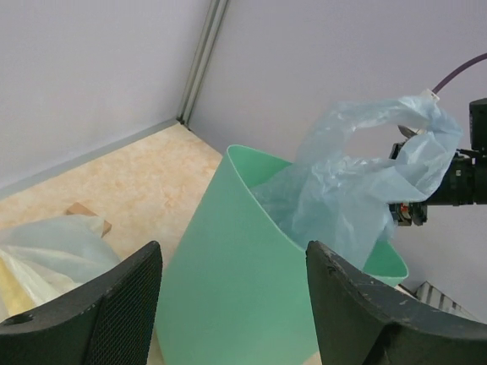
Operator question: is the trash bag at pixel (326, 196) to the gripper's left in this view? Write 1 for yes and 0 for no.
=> 0
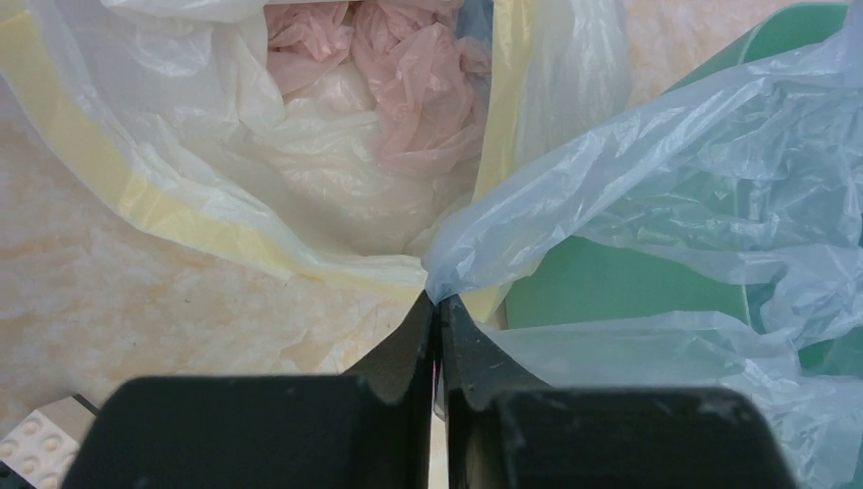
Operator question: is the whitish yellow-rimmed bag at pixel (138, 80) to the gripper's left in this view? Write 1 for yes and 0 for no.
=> 1
